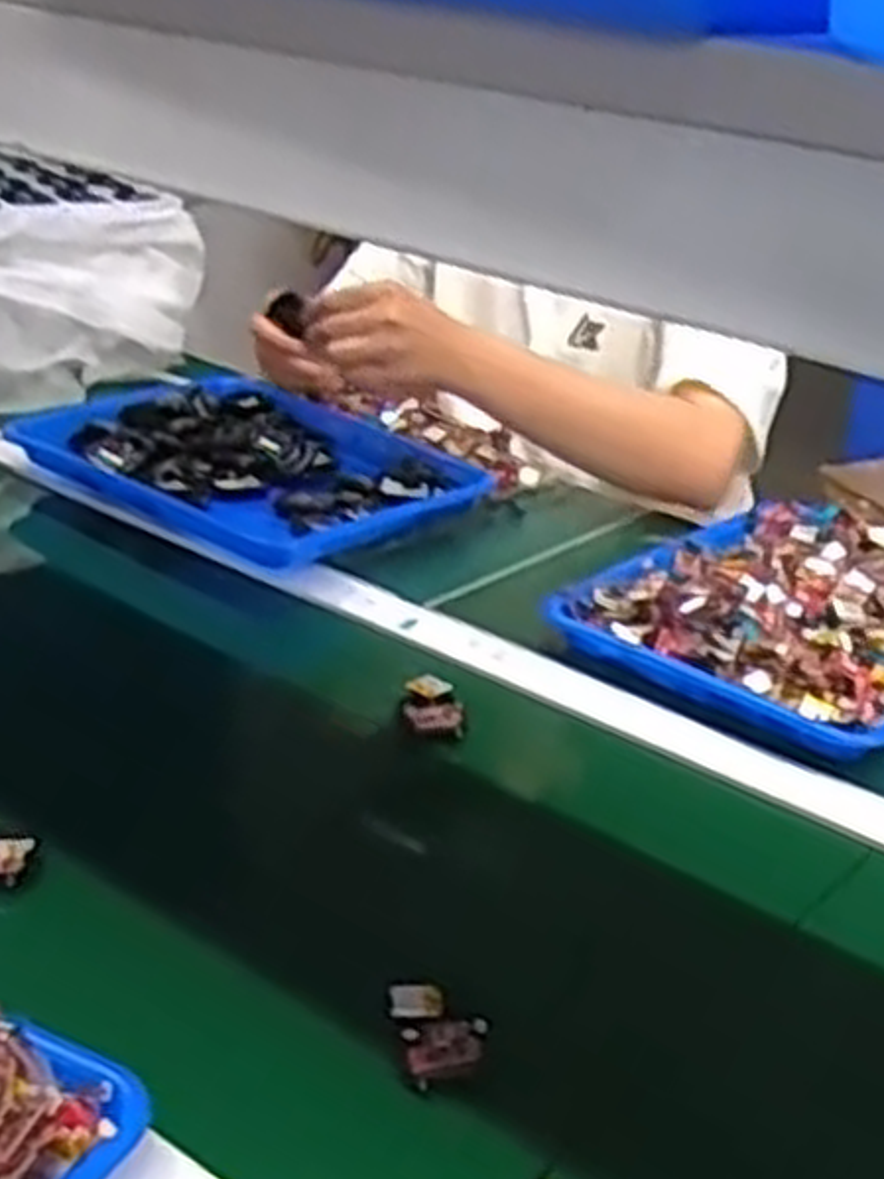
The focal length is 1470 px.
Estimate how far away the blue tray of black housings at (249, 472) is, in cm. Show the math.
Opposite edges: (4, 430), (490, 494)
True size ≈ 38.3 cm
Size in the image = √((490 − 4)² + (494 − 430)²) = 490 px
Depth = focal length × true size ÷ size in the image = 1470 × 38.3 ÷ 490 = 114.9 cm
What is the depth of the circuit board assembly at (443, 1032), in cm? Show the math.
Opposite edges: (428, 983), (428, 1093)
True size ≈ 4.7 cm
Size in the image = 1093 − 983 = 110 px
Depth = focal length × true size ÷ size in the image = 1470 × 4.7 ÷ 110 = 62.8 cm
